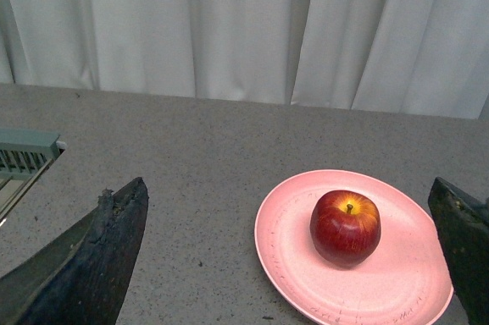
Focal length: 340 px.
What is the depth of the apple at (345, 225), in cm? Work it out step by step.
Real size ≈ 8.0 cm
Edge pixels: (328, 260), (361, 195)
Size in the image = √((361 − 328)² + (260 − 195)²) = 73 px
Distance from the camera = focal length × real size ÷ size in the image = 340 × 8.0 ÷ 73 = 37.3 cm
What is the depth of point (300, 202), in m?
0.460
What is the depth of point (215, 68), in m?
0.686
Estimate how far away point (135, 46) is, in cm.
66.7
